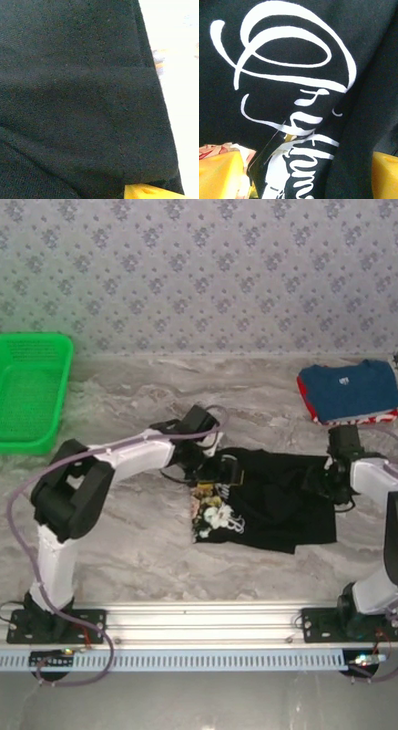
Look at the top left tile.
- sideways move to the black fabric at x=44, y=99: left: 0.014 meters
